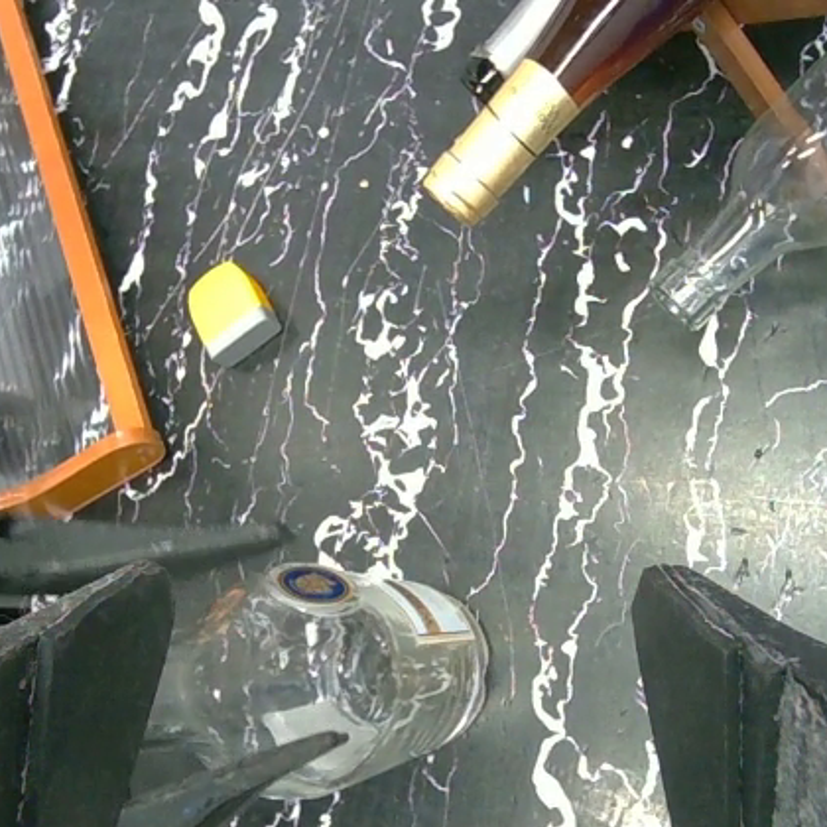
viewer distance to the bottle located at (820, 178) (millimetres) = 333
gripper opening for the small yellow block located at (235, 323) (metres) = 0.05
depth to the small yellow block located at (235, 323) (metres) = 0.50
